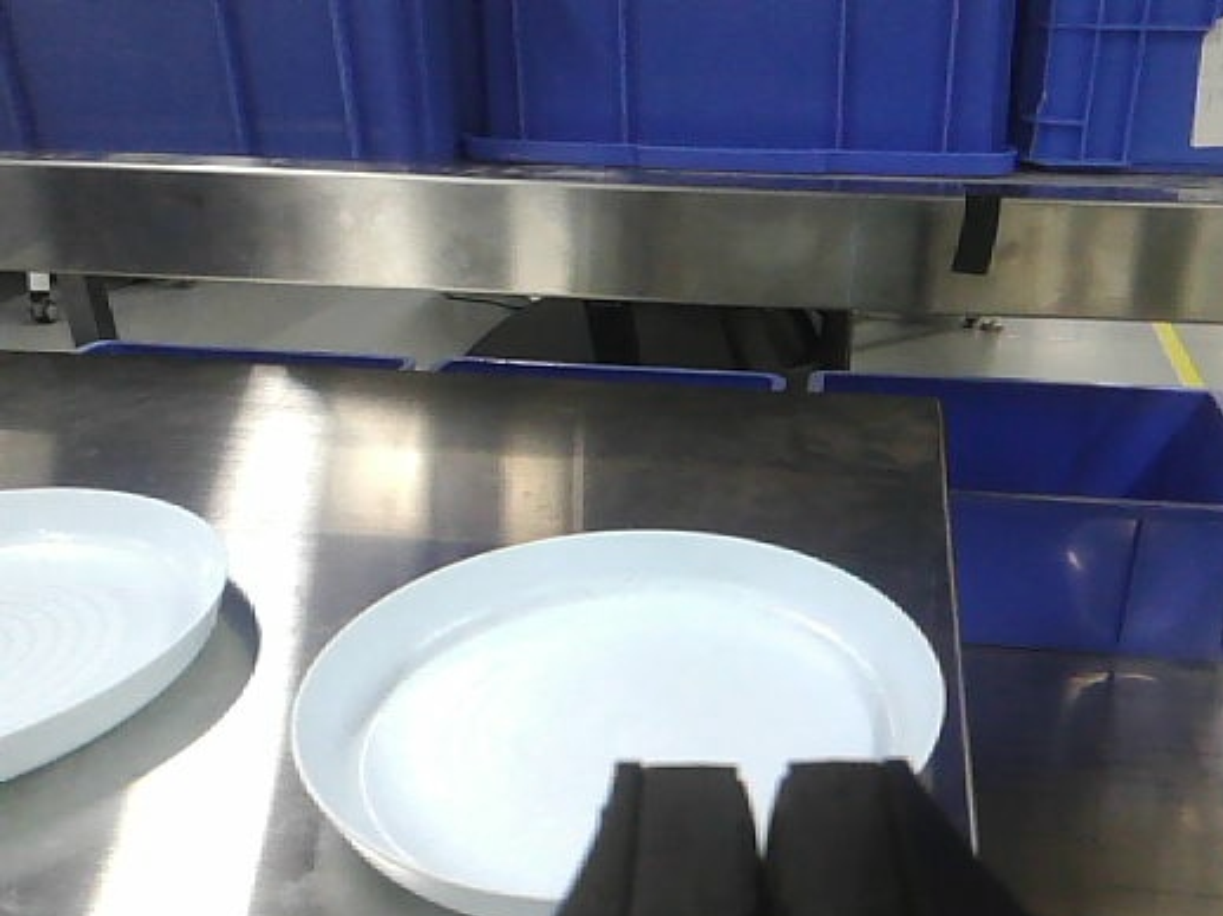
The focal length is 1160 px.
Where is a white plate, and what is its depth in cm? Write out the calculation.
Position in the image: (468, 718)
Endpoints: (332, 816), (868, 587)
Apparent size = √((868 - 332)² + (816 - 587)²) = 583 px
True size ≈ 17.8 cm
Distance = focal length · true size / apparent size = 1160 · 17.8 / 583 = 35.4 cm
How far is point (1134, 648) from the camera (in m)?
1.159
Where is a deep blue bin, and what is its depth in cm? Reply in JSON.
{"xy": [1120, 513], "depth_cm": 108.8}
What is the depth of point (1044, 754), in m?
1.039
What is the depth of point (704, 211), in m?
0.580
